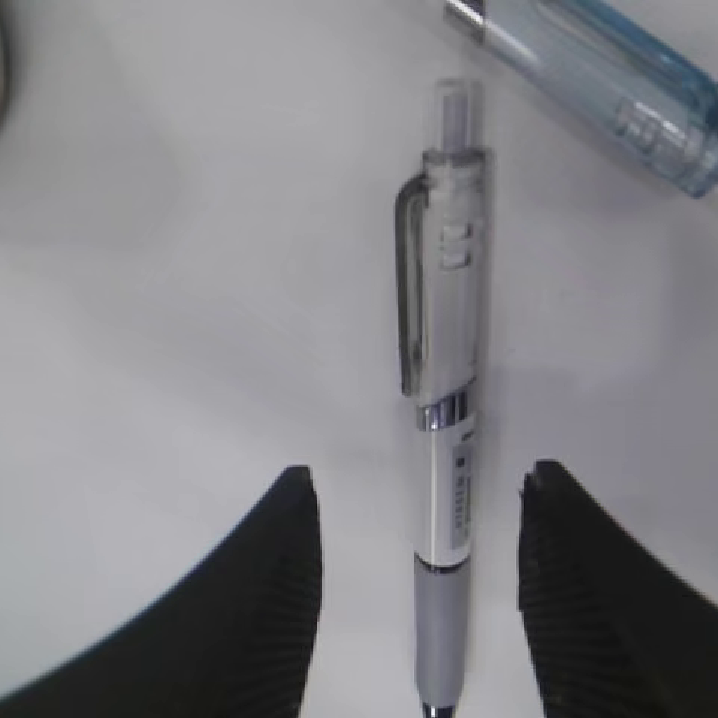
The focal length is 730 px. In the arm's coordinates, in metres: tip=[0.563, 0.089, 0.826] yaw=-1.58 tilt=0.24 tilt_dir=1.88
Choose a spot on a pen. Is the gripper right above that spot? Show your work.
Pen: at (584, 53)
Spot straight below the gripper: (439, 408)
Gap right in the picture ≈ 0.019 m
Gap up in the picture ≈ 0.064 m
Picture right, in the arm's axes = (cos(yaw), sin(yaw)) = (cos(-1.58), sin(-1.58)) = (-0.009, -1.000)
Picture up, in the arm's axes = (-sin(yaw), cos(yaw)) = (1.000, -0.009)
Move = gap right × picture right + gap up × picture up = 0.019 × (-0.009, -1.000) + 0.064 × (1.000, -0.009) = (0.064, -0.020) m
Target = tip + move = (0.563, 0.089) + (0.064, -0.020) = (0.627, 0.069) m
Distance to move = √(0.064² + (-0.020)²) = 0.067 m
Lined up (within 0.02 m)? 0.067 ≥ 0.02, so no
